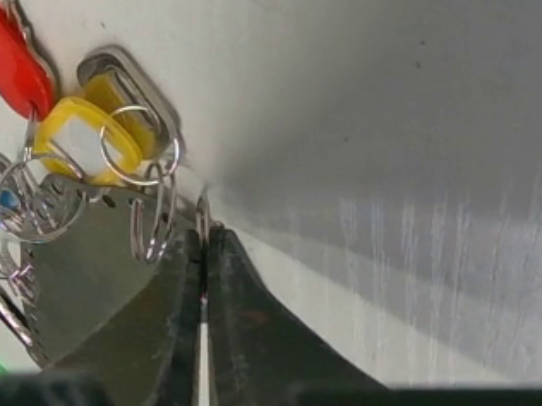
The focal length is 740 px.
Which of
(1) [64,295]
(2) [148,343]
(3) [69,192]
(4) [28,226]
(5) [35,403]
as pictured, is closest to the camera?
(5) [35,403]

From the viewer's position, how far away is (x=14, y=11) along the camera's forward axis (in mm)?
153

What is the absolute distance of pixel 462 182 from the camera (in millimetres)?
117

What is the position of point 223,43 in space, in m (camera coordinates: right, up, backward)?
(-0.008, 0.027, -0.126)

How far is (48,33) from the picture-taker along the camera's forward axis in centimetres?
15.4

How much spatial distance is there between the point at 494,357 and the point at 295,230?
43mm

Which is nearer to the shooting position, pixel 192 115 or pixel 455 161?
pixel 455 161

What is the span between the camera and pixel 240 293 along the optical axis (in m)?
0.105

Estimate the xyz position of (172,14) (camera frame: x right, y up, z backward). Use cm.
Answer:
(-1.8, 3.3, -12.8)

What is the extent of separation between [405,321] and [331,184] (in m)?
0.034

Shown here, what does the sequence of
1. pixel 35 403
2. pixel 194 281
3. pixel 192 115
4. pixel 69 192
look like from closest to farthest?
pixel 35 403, pixel 194 281, pixel 192 115, pixel 69 192

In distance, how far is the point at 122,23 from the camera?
0.452ft

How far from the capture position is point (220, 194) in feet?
0.512

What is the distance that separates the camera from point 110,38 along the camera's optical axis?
5.60 inches

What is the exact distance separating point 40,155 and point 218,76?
0.210 feet

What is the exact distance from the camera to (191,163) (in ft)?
0.506

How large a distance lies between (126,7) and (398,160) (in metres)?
0.057

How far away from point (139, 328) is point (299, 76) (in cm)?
5.1

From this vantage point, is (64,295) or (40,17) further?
(64,295)

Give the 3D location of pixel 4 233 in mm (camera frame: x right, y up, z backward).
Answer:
(-88, -10, -240)

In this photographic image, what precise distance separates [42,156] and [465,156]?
104 mm

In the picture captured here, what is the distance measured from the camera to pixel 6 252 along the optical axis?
0.249m

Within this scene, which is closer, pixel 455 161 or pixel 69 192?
pixel 455 161
